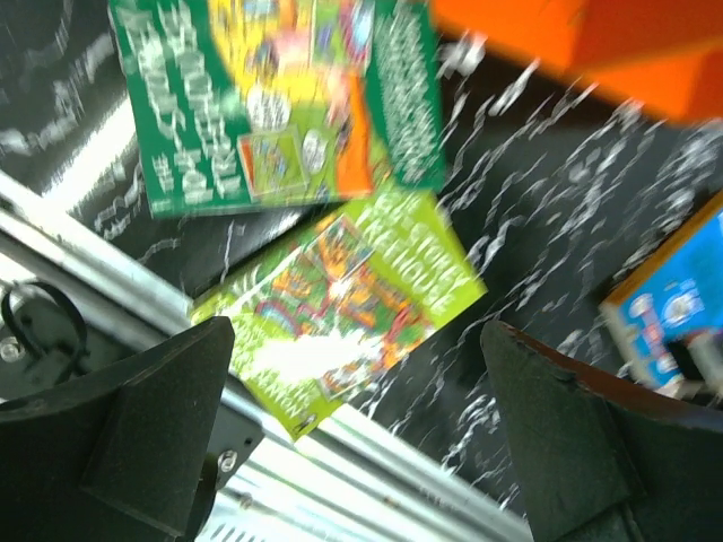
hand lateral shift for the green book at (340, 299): Left 1.6 centimeters
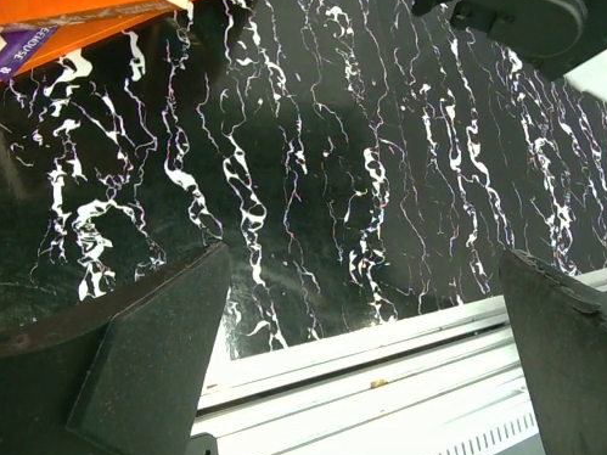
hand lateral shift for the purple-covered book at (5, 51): Left 28.4 centimeters
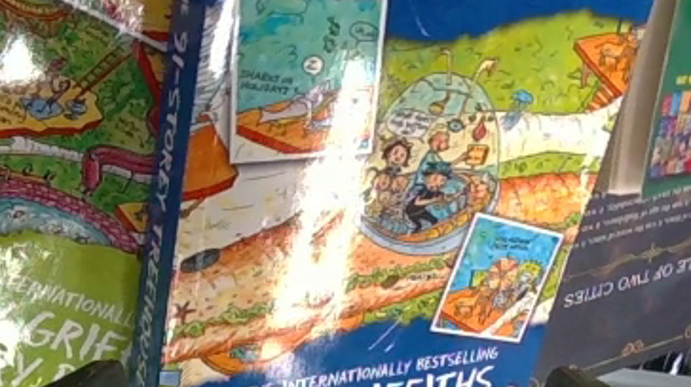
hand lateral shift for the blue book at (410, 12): Right 1.7 centimeters
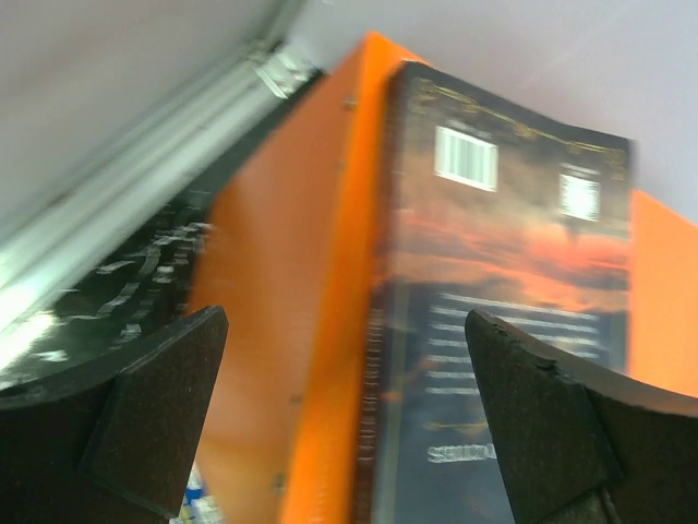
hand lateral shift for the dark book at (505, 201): Right 7.4 centimeters
